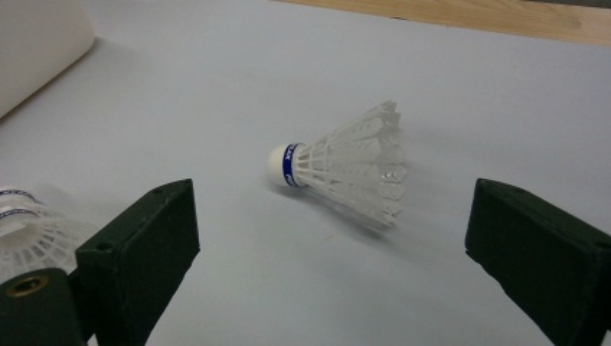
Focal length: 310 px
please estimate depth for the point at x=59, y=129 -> 260 mm
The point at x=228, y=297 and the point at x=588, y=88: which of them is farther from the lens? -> the point at x=588, y=88
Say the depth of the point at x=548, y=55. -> 231 mm
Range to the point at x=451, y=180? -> 184 mm
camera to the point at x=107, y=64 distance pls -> 307 mm
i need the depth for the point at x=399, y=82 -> 236 mm
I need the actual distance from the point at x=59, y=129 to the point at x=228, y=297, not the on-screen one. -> 217 mm
